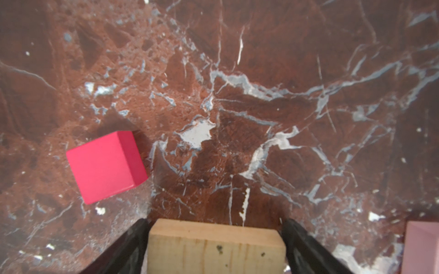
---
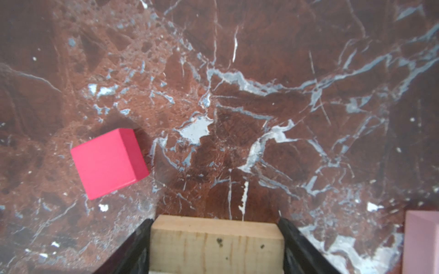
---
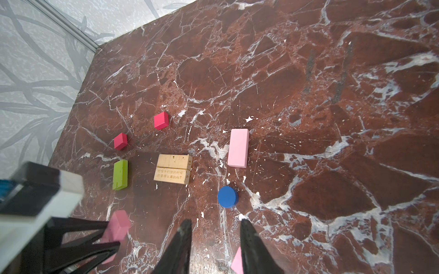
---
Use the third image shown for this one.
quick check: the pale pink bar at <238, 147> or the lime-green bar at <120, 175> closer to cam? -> pale pink bar
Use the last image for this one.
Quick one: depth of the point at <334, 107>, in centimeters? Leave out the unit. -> 23.2
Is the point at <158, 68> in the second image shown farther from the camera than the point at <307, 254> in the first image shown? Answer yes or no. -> yes
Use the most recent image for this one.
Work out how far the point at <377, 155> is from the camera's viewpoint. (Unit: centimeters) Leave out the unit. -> 19.5
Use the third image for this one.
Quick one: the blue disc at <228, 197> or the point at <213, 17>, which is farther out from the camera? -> point at <213, 17>
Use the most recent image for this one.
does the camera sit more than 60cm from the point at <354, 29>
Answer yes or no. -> no
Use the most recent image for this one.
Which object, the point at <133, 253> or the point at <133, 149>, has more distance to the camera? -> point at <133, 149>
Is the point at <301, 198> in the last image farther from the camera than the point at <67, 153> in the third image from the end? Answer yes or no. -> yes
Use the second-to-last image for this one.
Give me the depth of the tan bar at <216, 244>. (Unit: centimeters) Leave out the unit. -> 8.5
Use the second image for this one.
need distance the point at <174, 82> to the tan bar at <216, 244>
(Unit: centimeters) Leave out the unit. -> 9.2
